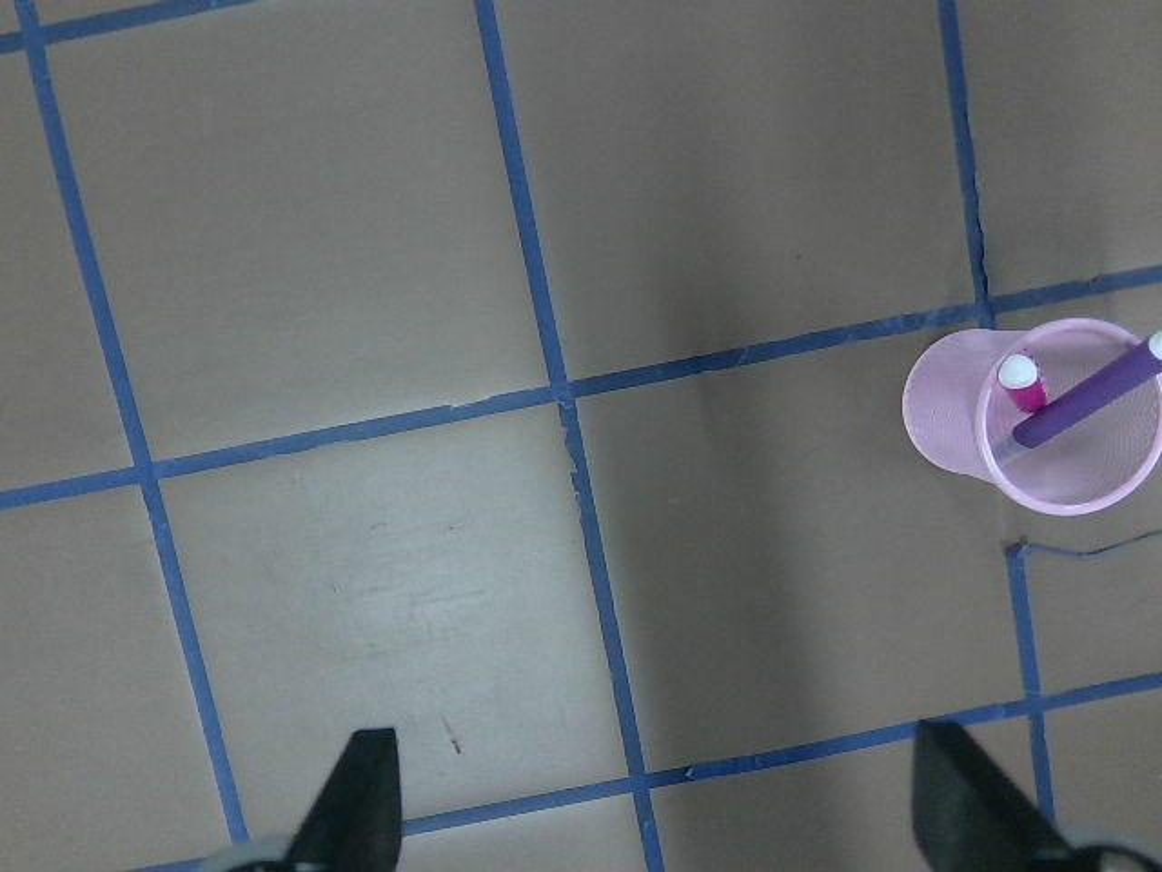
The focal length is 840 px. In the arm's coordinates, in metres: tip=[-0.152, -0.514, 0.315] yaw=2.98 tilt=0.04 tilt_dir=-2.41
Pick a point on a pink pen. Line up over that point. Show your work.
Pink pen: pixel (1019, 376)
Where the gripper would land: (597, 494)
Offset right in the picture ≈ 0.179 m
Offset up in the picture ≈ 0.065 m
Picture right, in the arm's axes = (cos(yaw), sin(yaw)) = (cos(2.98), sin(2.98)) = (-0.987, 0.161)
Picture up, in the arm's axes = (-sin(yaw), cos(yaw)) = (-0.161, -0.987)
Move = offset right × picture right + offset up × picture up = 0.179 × (-0.987, 0.161) + 0.065 × (-0.161, -0.987) = (-0.187, -0.035) m
Target = tip + move = (-0.152, -0.514) + (-0.187, -0.035) = (-0.339, -0.549) m
Distance to move = √((-0.187)² + (-0.035)²) = 0.190 m
Lined up to begin with (within 0.02 m)? 0.190 ≥ 0.02, so no
